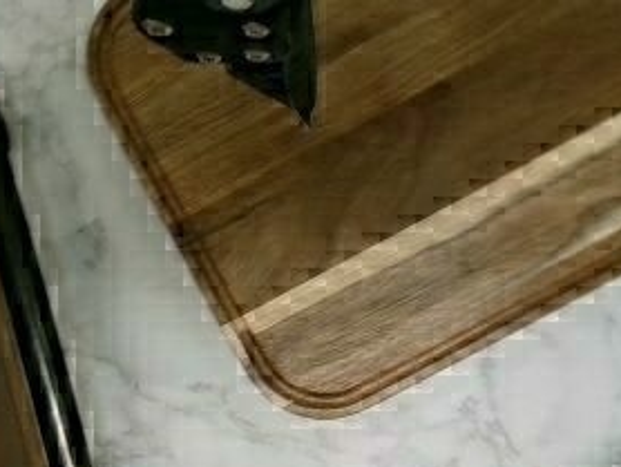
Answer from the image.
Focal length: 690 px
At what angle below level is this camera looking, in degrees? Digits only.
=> 85
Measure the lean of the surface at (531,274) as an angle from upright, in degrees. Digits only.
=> 88
